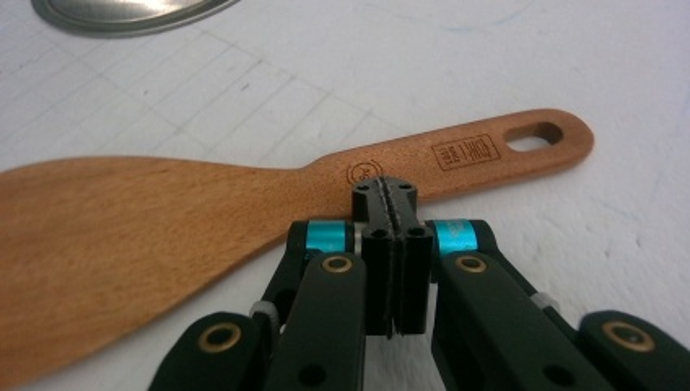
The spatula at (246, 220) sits 10cm from the camera.
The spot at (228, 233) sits 10cm from the camera.
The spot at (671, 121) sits 12cm from the camera.
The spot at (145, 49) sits 17cm from the camera.
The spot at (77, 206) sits 10cm from the camera.
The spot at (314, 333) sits 5cm from the camera.
